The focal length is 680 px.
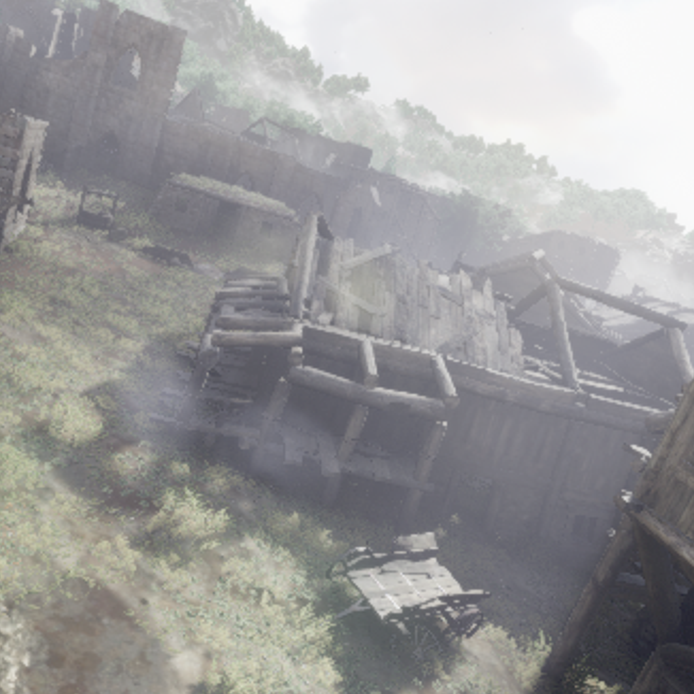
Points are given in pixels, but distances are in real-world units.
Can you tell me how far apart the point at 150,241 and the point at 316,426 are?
21.4 metres

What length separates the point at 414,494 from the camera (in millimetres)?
19746

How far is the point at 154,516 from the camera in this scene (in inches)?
584

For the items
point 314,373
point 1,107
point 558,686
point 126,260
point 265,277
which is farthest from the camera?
point 1,107

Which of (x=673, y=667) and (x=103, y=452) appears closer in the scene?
(x=673, y=667)

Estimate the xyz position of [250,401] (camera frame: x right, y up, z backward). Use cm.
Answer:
(-330, -178, -2224)

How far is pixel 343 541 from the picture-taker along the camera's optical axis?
1768cm

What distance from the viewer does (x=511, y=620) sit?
59.0 ft

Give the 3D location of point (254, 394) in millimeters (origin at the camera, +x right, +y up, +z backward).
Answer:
(-3240, -1610, -22840)

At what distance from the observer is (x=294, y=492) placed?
19.3 meters

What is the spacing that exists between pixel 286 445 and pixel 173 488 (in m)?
3.96

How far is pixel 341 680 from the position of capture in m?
13.1

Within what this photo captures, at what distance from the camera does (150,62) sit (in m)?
45.5

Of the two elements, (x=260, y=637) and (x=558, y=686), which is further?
(x=558, y=686)

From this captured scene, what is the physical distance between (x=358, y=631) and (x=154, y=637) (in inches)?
179

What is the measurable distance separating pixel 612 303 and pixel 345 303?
10.6 m

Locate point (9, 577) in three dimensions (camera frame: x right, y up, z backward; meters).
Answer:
(-6.04, -4.11, -11.59)

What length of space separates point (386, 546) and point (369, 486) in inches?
133

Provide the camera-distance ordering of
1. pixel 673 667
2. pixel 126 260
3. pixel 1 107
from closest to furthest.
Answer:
pixel 673 667, pixel 126 260, pixel 1 107

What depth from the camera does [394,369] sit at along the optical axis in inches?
834

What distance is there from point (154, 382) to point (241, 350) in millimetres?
5244

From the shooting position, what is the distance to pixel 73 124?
44973 mm

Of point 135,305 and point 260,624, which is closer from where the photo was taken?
point 260,624
